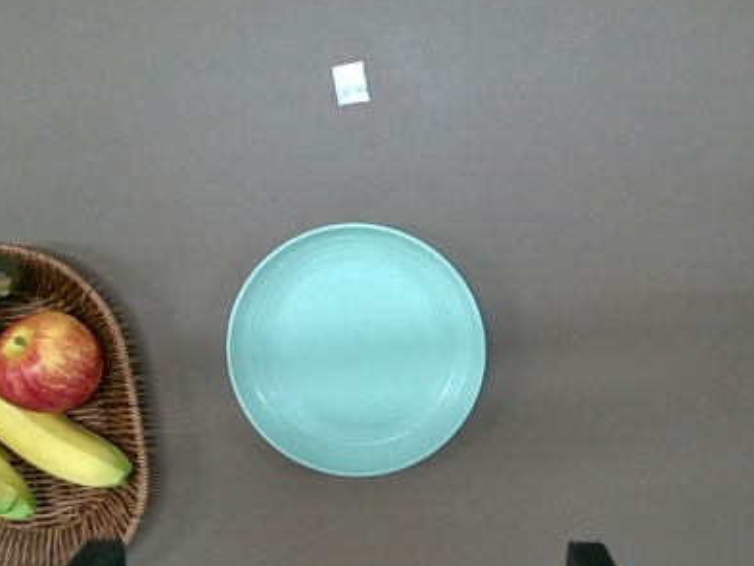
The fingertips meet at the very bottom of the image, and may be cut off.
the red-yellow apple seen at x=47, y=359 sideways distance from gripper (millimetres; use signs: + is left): 237
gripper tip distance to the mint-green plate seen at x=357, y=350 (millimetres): 426
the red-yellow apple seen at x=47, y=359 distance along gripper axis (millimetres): 358
